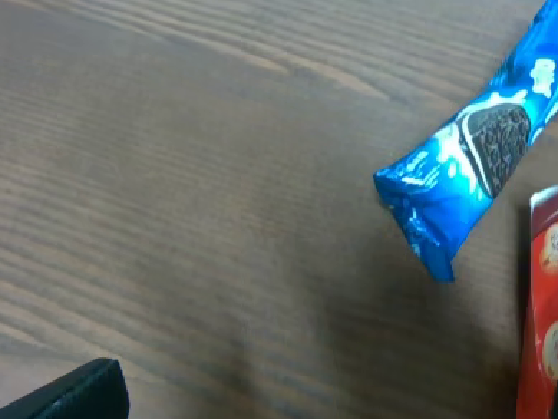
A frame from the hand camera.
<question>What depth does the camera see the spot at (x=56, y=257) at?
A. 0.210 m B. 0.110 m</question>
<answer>A.</answer>
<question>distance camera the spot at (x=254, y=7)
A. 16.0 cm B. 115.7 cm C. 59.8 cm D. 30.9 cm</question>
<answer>D.</answer>
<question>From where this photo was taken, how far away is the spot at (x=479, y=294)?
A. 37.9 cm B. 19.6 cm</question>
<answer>B.</answer>
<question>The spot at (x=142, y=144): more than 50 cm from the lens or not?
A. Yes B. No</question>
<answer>B.</answer>
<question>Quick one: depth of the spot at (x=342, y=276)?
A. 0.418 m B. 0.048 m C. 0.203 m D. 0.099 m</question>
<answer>C.</answer>
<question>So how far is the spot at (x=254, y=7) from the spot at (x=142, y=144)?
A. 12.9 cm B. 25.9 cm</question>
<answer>A.</answer>
